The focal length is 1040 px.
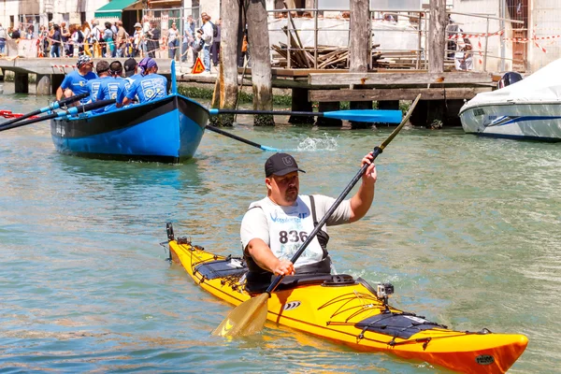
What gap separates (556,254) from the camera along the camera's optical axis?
9.66 m

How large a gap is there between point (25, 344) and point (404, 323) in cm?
253

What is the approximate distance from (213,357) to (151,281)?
2.06 m

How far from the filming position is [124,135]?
50.6 feet

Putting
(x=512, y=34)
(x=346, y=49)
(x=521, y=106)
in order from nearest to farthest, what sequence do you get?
(x=521, y=106) → (x=346, y=49) → (x=512, y=34)

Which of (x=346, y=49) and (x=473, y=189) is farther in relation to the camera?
(x=346, y=49)

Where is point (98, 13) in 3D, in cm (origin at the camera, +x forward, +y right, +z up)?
(4581, -801, 764)

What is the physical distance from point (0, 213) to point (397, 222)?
14.4ft

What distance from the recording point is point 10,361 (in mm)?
6574

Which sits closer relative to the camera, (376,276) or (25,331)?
(25,331)

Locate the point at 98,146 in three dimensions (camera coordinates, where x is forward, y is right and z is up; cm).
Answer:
(1600, -280, 63)

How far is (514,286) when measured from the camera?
852 centimetres

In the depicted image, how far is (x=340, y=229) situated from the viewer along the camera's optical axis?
10898 mm

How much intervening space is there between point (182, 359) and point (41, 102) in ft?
74.8

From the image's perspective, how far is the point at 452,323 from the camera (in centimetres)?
751

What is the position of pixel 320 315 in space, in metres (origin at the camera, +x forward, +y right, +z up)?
(6.71, 0.26, -0.83)

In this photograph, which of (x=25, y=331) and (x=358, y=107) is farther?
(x=358, y=107)

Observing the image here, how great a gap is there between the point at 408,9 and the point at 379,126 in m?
2.45

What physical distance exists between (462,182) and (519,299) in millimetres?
5946

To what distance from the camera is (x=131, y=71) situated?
50.2 ft

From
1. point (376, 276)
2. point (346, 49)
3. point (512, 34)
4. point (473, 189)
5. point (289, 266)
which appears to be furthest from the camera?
point (512, 34)

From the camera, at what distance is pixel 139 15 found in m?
44.5

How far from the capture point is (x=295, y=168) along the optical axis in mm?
6746
